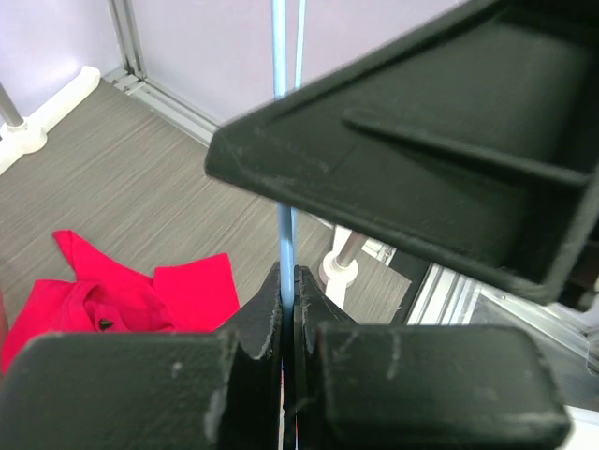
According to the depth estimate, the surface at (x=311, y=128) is 9 cm from the camera.
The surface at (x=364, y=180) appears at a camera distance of 8 cm.
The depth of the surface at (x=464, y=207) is 8 cm.
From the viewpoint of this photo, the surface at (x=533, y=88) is 8 cm away.
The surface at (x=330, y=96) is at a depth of 9 cm.
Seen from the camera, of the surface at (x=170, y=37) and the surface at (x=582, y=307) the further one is the surface at (x=170, y=37).
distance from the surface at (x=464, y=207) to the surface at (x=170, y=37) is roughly 75 cm
